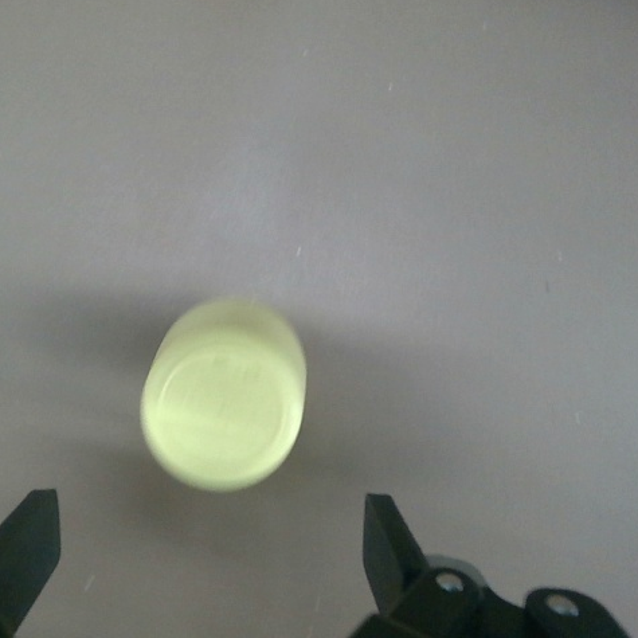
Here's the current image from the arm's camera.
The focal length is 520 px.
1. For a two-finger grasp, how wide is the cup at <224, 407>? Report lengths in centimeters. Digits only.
5.5
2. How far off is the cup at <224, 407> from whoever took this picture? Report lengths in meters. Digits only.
0.175
